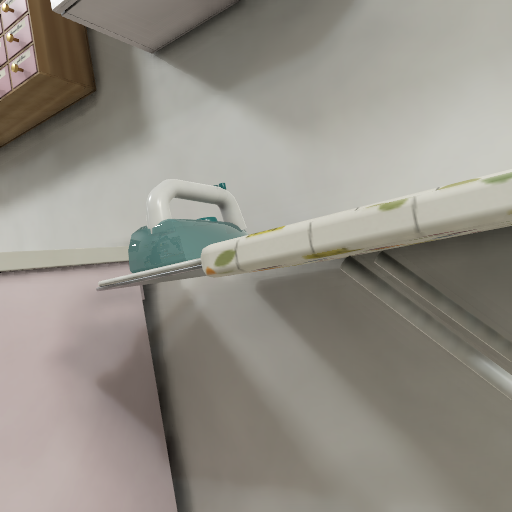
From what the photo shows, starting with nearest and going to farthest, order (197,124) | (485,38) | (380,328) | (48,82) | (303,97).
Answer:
(485,38)
(380,328)
(303,97)
(197,124)
(48,82)

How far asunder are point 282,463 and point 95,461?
37.9 centimetres

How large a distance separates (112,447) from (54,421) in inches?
5.92

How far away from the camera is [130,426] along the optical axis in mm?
1012

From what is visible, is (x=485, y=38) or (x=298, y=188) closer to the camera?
(x=485, y=38)

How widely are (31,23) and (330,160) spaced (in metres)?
0.80

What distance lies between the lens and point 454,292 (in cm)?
75.6

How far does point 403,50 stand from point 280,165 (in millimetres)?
297

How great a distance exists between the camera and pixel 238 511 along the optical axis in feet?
3.38

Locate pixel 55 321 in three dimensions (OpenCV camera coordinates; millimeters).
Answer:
(-395, 129, 912)

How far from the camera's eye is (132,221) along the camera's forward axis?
116.9 cm

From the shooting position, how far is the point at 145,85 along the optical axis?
3.664 feet

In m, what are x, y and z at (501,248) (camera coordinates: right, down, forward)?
(0.379, -0.012, 0.714)

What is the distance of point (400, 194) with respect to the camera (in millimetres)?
795

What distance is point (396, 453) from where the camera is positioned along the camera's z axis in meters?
0.82

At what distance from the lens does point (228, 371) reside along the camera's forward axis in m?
1.02

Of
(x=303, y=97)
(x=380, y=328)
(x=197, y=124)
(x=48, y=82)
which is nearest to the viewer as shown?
(x=380, y=328)

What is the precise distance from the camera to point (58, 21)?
1.15 meters

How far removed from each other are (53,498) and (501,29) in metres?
1.09

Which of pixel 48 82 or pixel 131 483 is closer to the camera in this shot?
pixel 131 483

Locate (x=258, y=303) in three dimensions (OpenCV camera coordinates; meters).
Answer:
(0.005, 0.100, 0.970)

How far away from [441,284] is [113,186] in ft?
2.75

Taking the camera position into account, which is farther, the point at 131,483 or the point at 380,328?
the point at 131,483
